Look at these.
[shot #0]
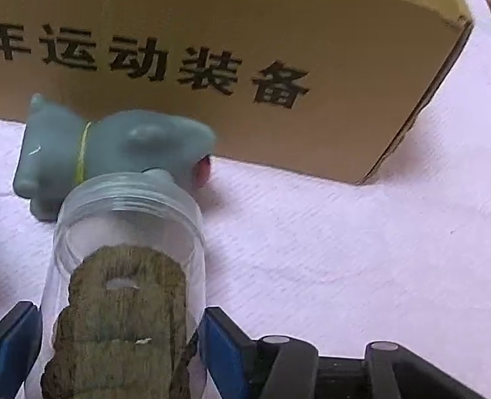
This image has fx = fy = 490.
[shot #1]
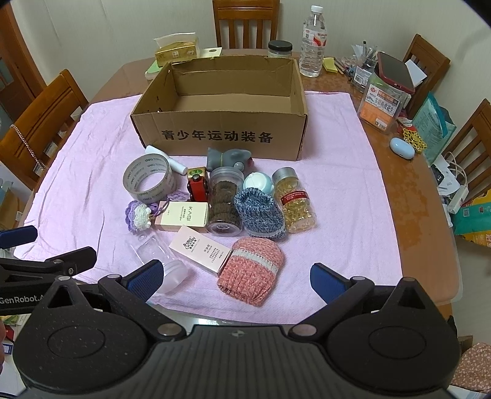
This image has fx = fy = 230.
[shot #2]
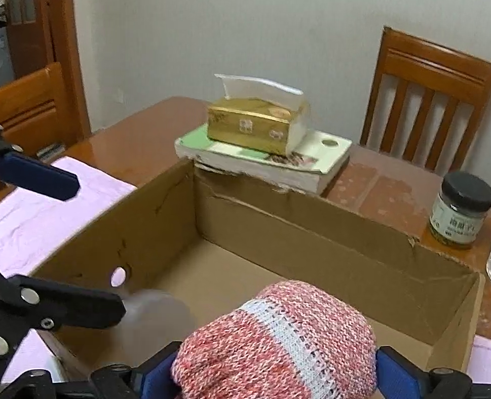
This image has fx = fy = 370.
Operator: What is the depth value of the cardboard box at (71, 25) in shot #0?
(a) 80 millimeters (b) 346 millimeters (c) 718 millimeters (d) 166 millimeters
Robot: d
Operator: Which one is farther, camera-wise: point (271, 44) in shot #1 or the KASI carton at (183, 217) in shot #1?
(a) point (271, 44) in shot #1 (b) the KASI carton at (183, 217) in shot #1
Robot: a
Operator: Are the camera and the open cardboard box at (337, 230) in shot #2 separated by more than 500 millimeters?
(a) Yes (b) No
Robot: b
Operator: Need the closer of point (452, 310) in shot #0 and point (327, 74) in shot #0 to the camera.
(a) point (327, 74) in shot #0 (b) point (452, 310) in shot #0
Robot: a
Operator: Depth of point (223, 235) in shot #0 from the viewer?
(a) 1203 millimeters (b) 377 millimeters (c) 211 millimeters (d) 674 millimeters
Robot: c
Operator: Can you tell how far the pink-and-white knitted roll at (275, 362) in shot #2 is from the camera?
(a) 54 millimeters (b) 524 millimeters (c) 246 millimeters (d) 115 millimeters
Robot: d
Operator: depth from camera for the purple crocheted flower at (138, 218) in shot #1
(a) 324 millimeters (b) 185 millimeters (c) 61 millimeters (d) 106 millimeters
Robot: a
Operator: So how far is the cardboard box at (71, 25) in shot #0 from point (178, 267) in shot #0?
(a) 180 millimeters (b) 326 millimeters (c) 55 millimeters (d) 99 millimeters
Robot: d
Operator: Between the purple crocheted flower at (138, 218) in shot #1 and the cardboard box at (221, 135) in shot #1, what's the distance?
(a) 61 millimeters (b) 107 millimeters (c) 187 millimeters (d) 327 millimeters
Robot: c
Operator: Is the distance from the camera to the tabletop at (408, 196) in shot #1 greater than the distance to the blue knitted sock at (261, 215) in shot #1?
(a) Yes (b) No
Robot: a
